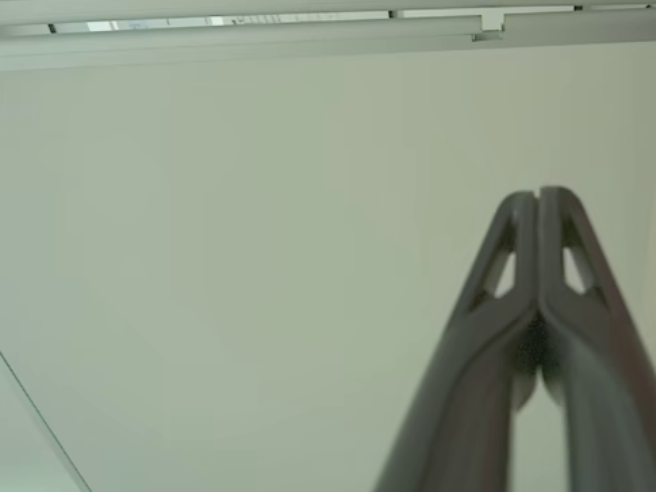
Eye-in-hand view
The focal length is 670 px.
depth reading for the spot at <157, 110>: 83.2 centimeters.
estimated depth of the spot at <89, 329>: 107.2 centimeters.
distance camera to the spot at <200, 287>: 99.8 centimeters.
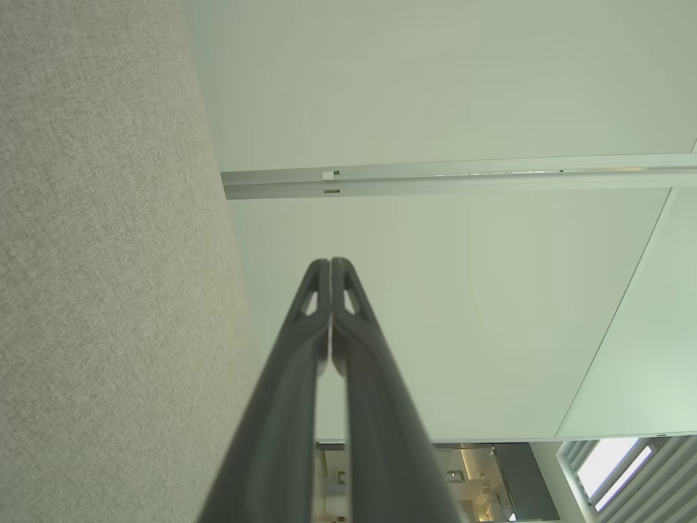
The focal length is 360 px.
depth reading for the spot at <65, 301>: 17.0 centimeters.
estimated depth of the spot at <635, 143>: 68.3 centimeters.
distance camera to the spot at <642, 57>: 59.7 centimeters.
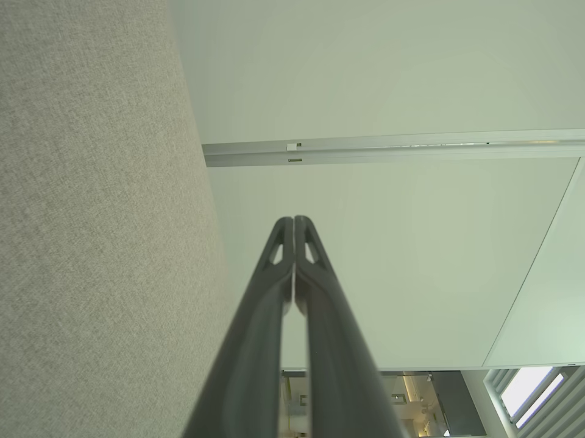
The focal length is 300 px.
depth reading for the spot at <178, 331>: 32.3 centimeters.
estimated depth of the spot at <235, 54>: 61.7 centimeters.
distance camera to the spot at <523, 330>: 103.6 centimeters.
